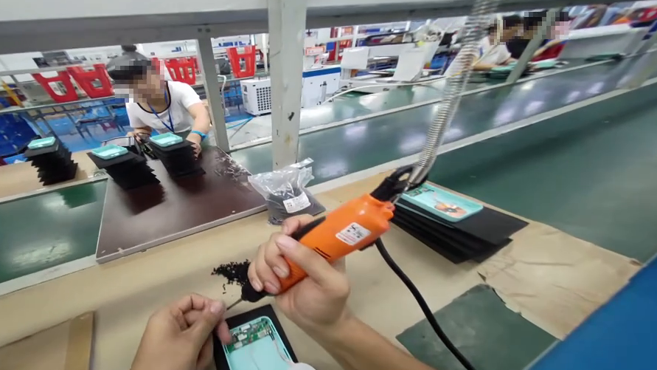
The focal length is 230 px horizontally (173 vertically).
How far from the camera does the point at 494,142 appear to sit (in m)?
1.077

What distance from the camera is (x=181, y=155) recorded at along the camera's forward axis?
1.965 feet

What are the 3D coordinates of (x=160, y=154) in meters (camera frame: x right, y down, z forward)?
(-0.483, -0.116, 0.572)

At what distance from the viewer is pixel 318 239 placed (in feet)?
0.773

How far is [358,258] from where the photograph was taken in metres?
0.430

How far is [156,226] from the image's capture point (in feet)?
1.658

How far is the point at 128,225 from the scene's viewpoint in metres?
0.488

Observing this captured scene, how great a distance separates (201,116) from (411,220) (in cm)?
92.4

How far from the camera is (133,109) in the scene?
93.3 centimetres

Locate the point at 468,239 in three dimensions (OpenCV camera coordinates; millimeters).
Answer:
(198, 106, 476)

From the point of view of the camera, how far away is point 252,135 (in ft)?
3.441

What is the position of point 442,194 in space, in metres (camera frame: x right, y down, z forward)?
(0.198, 0.019, 0.556)

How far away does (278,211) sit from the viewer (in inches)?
19.46
